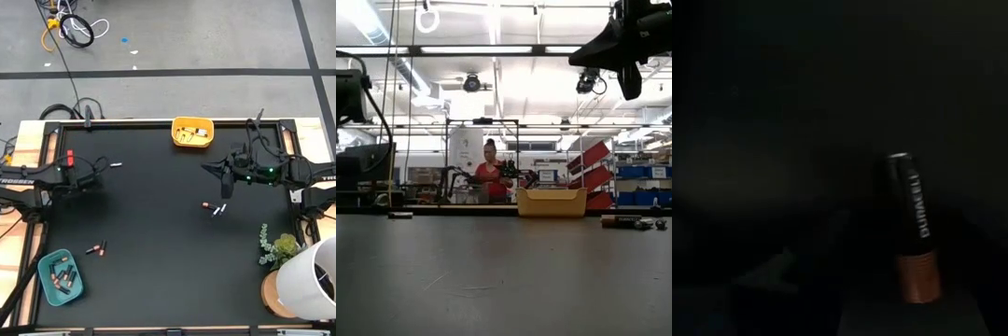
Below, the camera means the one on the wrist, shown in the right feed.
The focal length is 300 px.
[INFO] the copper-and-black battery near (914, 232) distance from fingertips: 0.5 centimeters
